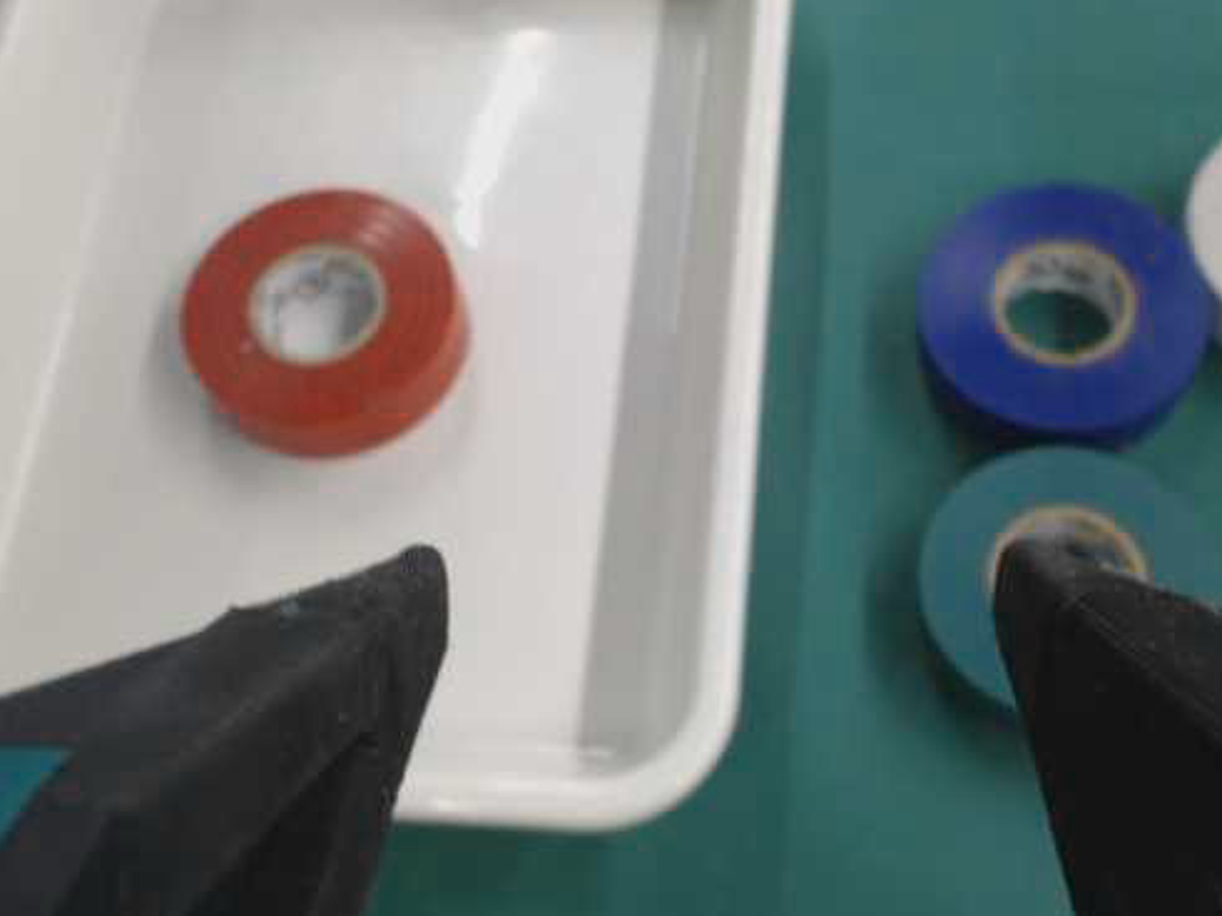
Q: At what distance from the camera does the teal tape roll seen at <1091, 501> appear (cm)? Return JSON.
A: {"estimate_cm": 39.3}
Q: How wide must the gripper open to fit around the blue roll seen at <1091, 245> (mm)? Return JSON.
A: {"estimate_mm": 75}
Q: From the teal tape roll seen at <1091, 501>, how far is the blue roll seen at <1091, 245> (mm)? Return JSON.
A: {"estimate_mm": 75}
